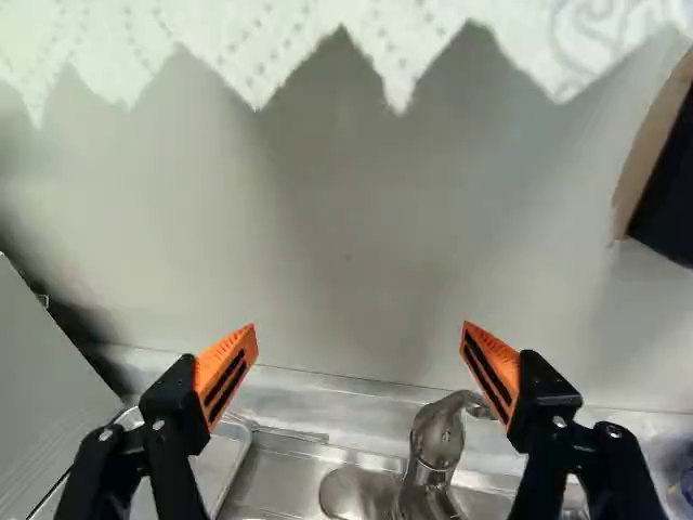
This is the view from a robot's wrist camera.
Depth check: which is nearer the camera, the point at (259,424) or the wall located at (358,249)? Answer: the wall located at (358,249)
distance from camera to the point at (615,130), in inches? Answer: 7.3 inches
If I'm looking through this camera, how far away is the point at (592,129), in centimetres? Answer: 18.7 centimetres
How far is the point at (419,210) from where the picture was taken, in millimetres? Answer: 242 millimetres
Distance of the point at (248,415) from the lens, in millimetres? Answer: 426 millimetres
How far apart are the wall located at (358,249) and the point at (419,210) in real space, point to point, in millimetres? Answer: 73 millimetres
